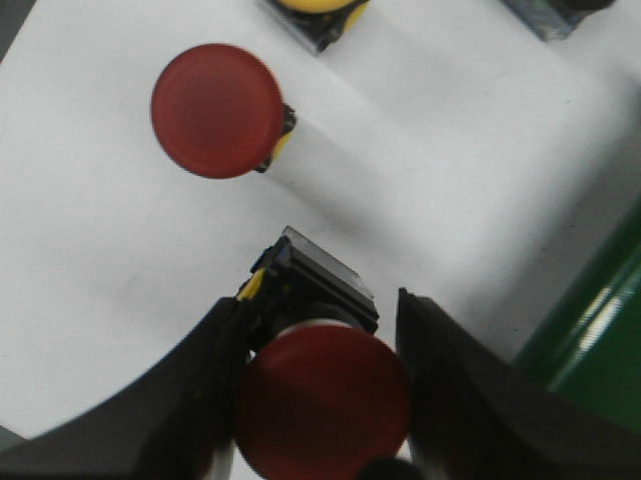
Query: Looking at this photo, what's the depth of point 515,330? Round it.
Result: The distance from the camera to point 515,330 is 24 centimeters.
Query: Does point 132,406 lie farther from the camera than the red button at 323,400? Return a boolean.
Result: False
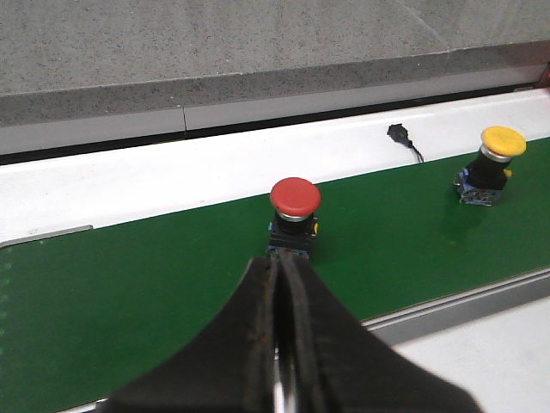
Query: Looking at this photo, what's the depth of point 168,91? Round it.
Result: The distance from the camera to point 168,91 is 51 centimeters.
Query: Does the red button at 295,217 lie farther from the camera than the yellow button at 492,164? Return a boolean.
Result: False
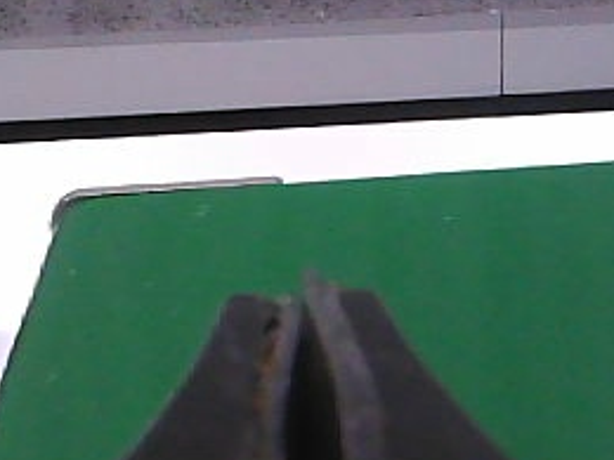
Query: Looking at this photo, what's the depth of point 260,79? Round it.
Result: The distance from the camera to point 260,79 is 59 centimeters.
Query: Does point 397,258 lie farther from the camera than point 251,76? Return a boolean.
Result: False
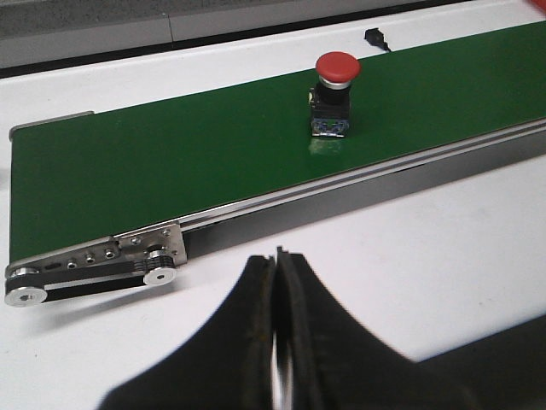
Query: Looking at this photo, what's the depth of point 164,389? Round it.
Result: The distance from the camera to point 164,389 is 6 centimeters.
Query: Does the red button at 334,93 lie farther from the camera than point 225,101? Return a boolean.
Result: False
